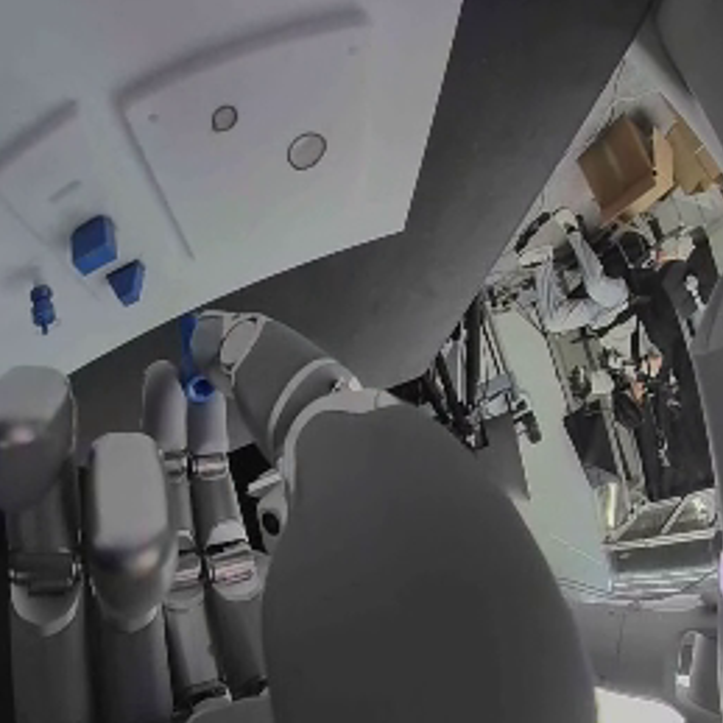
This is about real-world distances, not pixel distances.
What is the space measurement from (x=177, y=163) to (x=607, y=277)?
8.111 ft

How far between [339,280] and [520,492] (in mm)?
1432

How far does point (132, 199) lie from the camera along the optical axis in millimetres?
169

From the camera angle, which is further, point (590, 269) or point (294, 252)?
point (590, 269)

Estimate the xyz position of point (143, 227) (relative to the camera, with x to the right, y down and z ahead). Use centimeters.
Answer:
(-11.8, -6.6, 18.7)

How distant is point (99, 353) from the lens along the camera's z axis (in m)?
0.254

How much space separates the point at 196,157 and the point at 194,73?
0.128ft

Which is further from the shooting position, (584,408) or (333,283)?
(584,408)

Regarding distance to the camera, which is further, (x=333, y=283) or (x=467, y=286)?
(x=467, y=286)

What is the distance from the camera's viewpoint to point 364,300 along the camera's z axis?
0.398 meters

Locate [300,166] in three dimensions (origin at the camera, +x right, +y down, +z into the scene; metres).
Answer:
(-0.032, -0.090, 0.205)

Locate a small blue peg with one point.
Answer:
(191, 347)

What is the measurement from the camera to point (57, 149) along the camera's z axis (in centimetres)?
12.4

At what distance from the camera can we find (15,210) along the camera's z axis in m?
0.129

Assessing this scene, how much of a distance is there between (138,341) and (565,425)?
3333mm

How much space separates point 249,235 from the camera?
23.6 cm

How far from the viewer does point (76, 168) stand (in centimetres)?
13.7

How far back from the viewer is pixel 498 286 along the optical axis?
2.802 meters
